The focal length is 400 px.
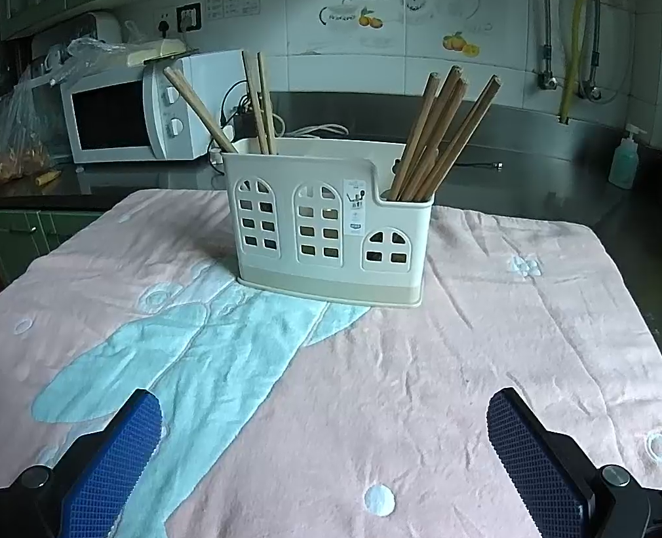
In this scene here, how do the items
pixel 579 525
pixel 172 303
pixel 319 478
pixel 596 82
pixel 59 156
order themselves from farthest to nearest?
pixel 59 156
pixel 596 82
pixel 172 303
pixel 319 478
pixel 579 525

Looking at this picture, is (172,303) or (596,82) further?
(596,82)

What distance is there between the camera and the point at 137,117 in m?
0.83

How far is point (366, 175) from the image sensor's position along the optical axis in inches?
12.76

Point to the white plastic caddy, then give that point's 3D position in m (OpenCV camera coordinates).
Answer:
(330, 240), at (-0.001, -0.025, 0.365)

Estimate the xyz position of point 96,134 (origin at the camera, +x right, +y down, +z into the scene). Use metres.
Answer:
(-0.615, -0.359, 0.892)

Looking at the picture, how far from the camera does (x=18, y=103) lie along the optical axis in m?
0.90

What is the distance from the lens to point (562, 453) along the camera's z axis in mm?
68

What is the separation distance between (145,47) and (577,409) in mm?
1137

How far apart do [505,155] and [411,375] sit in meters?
0.84

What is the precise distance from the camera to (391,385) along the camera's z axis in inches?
11.80

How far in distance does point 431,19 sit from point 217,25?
616 millimetres

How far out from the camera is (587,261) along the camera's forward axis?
1.493 feet

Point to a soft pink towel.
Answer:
(487,390)

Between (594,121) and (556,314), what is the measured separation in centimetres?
85.9

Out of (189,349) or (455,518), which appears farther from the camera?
(189,349)

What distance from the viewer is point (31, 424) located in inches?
9.72

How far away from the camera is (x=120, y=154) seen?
89.8cm

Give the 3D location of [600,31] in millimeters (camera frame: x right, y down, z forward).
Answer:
(720, -638, 757)
